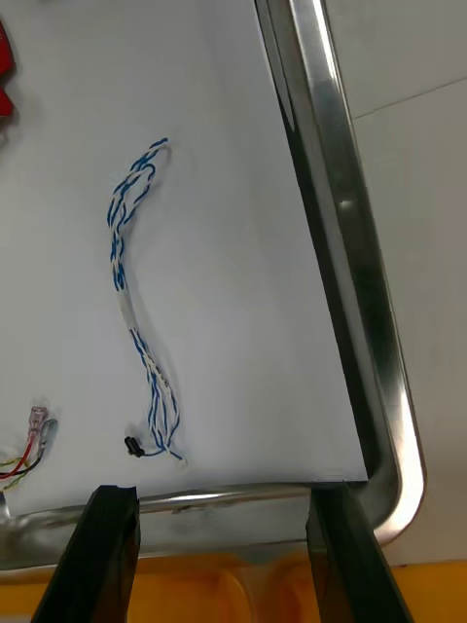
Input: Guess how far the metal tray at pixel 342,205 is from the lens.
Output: 14.0 cm
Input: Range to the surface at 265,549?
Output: 17.5 cm
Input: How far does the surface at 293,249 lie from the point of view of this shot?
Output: 17.1 cm
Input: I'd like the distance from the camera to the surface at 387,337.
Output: 14.3 cm
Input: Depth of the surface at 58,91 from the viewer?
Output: 17.5 cm
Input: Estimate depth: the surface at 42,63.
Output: 17.4 cm
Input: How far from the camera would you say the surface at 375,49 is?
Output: 15.2 cm
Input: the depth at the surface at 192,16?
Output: 15.8 cm
